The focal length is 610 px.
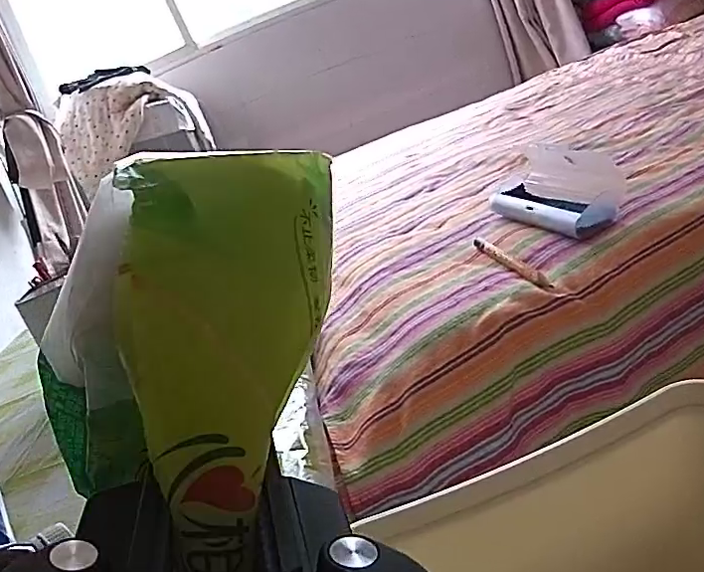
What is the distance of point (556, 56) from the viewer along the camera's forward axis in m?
2.66

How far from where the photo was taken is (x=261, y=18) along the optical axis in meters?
2.69

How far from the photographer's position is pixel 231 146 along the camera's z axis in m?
2.80

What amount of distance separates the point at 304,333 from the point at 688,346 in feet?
1.47

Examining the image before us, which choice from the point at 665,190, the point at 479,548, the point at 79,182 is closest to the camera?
the point at 479,548

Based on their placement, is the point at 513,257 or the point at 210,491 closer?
the point at 210,491

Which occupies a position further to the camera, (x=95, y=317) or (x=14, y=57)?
(x=14, y=57)

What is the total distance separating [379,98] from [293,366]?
2.92 metres

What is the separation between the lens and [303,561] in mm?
78

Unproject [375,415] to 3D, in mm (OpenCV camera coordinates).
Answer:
(18, 89, 419)

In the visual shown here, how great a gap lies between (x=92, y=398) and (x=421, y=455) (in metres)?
0.33

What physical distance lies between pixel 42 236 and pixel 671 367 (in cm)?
183.6

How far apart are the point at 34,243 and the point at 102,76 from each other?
869mm

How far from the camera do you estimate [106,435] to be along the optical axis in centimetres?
10.0

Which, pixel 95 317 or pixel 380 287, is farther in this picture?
pixel 380 287

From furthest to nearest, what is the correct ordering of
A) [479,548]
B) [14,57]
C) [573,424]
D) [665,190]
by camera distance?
1. [14,57]
2. [665,190]
3. [573,424]
4. [479,548]

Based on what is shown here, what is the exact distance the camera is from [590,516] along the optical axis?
10.52 inches

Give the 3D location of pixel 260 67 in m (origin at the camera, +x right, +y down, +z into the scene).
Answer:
(-0.403, -1.031, 2.736)

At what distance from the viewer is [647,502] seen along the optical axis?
270 mm

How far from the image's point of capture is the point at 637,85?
103.3 cm

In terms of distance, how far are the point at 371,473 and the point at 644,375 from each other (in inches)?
8.76

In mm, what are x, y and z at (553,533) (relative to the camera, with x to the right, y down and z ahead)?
(101, 115, 265)

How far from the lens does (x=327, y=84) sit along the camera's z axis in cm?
280.7
